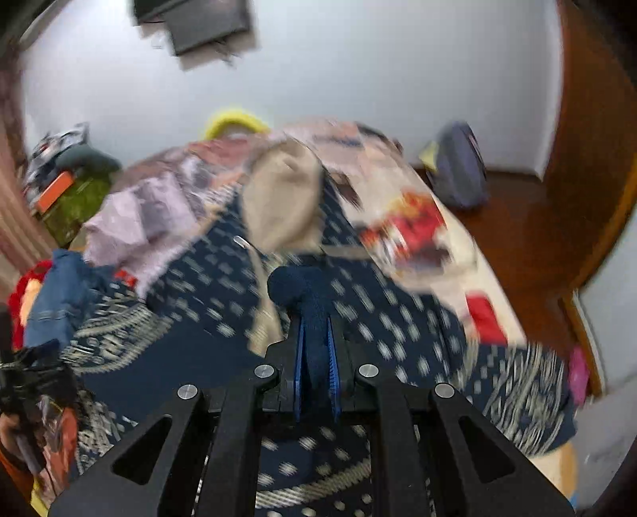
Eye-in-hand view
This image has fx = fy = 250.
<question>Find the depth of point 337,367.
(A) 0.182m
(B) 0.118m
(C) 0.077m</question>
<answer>C</answer>
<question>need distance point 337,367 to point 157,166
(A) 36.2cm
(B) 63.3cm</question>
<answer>B</answer>
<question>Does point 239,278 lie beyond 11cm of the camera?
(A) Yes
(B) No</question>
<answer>A</answer>
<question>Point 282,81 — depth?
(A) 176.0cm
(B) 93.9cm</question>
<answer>B</answer>
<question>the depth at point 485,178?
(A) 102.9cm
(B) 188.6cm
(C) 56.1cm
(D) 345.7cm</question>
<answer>A</answer>
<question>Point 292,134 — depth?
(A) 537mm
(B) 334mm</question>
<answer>A</answer>
